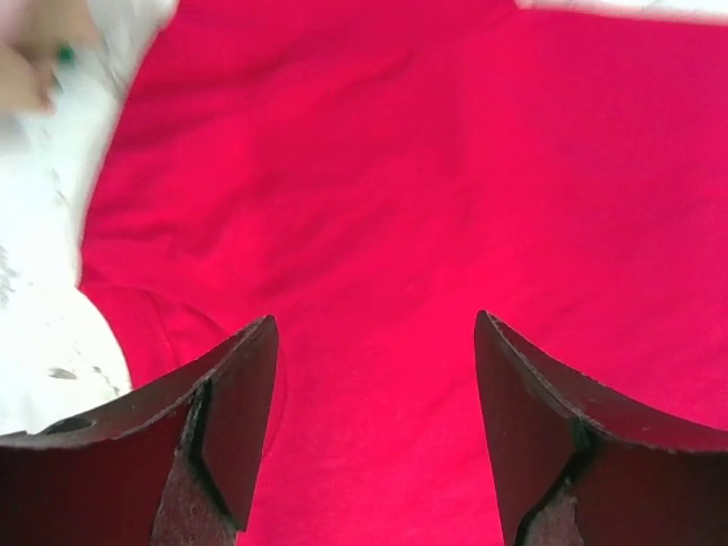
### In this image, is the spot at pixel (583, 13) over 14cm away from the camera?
Yep

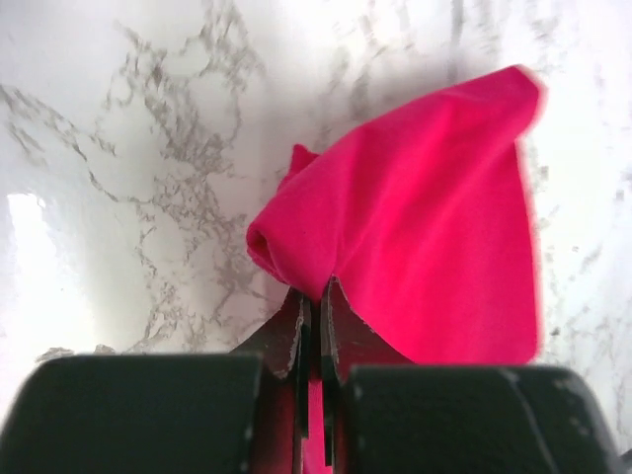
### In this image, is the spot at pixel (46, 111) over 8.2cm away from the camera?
Yep

